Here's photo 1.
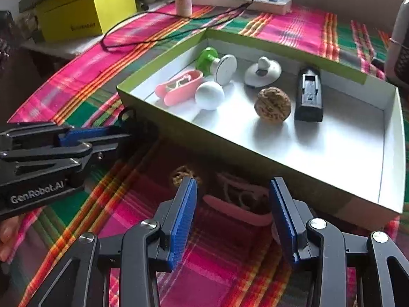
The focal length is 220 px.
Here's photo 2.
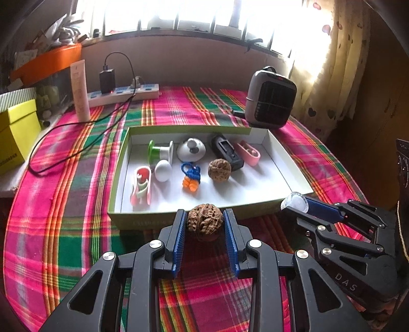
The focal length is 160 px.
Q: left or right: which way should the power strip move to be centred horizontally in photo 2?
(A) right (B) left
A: (A)
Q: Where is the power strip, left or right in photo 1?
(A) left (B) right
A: (B)
